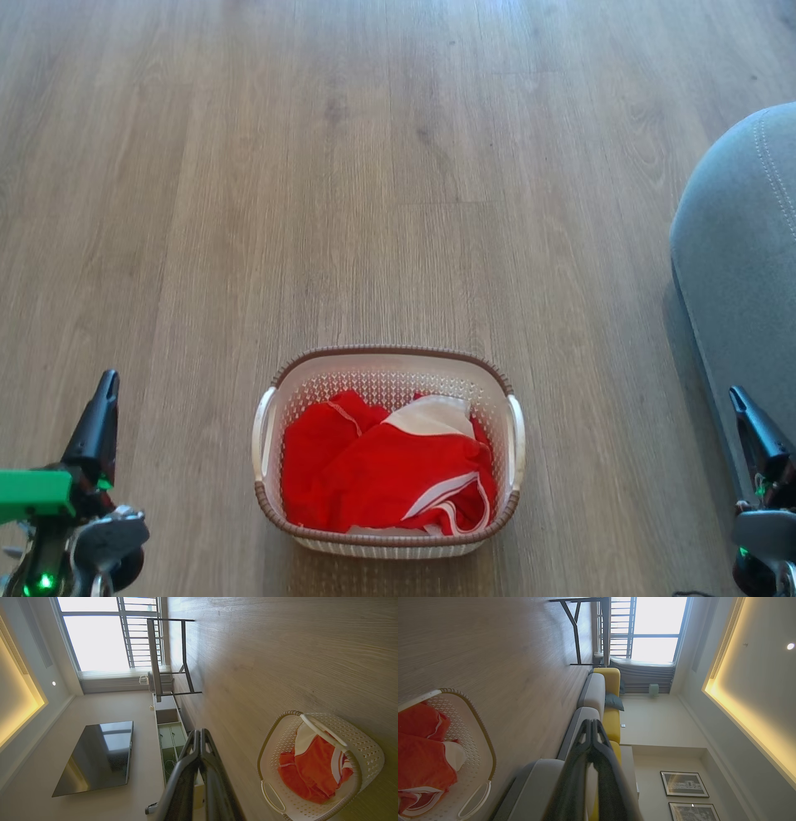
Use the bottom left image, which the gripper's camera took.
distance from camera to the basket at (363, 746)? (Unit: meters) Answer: 0.308 meters.
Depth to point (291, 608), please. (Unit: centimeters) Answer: 58.2 centimeters.
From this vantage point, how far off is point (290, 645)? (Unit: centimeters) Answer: 60.2 centimeters.
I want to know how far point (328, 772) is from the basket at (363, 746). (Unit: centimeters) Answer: 11.3 centimeters.
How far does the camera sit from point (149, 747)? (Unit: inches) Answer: 86.8 inches.
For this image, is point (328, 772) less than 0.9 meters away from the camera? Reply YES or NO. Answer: YES.
